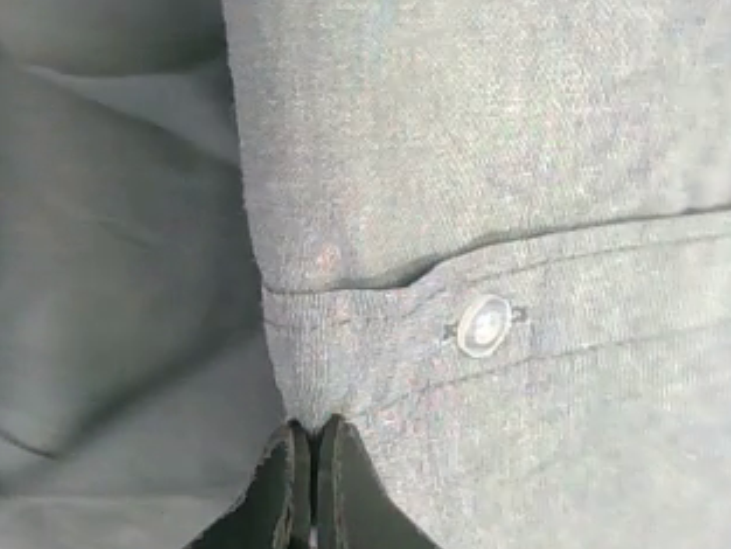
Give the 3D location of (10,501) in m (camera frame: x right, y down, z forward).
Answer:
(-0.094, 0.060, 0.234)

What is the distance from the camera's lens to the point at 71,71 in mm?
208

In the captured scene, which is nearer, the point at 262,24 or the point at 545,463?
the point at 262,24

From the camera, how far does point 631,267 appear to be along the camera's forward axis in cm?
23.6

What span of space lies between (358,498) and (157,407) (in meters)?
0.14

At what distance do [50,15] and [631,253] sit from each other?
0.15 metres

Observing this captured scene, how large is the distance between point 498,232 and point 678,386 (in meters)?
0.08

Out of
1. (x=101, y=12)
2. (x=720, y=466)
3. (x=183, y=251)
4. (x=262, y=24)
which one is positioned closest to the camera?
(x=262, y=24)

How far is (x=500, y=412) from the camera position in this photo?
227 millimetres

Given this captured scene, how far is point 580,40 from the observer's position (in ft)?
0.70

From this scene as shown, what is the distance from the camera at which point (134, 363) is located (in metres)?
0.23

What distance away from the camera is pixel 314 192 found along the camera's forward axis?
18.1cm

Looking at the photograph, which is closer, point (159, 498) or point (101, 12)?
point (101, 12)

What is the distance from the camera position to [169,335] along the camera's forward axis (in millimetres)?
229

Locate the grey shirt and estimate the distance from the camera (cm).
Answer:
(571,115), 21.7 cm

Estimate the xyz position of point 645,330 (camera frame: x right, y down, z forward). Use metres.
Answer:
(0.074, 0.015, 0.244)

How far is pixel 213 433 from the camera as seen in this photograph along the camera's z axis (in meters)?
0.23

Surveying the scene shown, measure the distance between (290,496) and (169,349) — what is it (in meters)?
0.13
